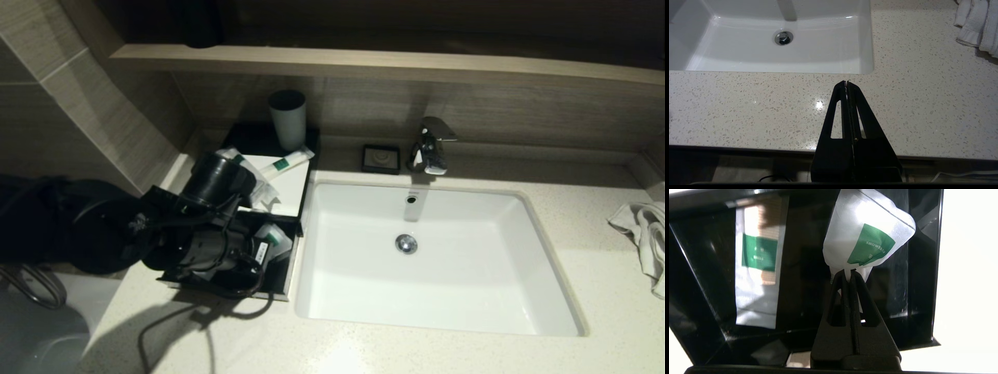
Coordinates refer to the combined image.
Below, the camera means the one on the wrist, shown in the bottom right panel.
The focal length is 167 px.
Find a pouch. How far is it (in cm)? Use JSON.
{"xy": [867, 237], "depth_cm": 10.8}
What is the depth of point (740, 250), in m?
0.14
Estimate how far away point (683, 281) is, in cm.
14.0
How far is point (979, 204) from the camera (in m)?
0.15
